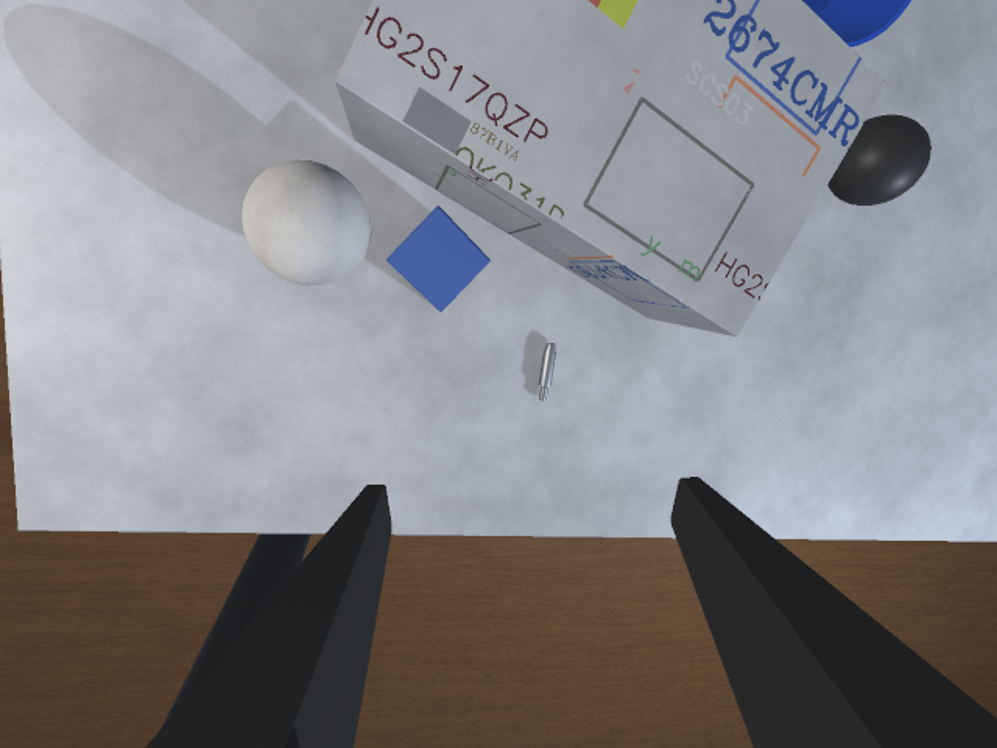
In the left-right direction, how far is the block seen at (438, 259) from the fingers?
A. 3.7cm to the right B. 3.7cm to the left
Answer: B
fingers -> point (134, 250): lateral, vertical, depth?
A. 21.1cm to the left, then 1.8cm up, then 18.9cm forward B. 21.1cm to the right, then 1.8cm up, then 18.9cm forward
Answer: A
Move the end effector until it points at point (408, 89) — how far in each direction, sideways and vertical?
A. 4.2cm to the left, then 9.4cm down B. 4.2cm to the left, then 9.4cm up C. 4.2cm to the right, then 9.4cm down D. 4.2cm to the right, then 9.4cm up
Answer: B
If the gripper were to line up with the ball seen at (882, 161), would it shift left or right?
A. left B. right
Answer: B
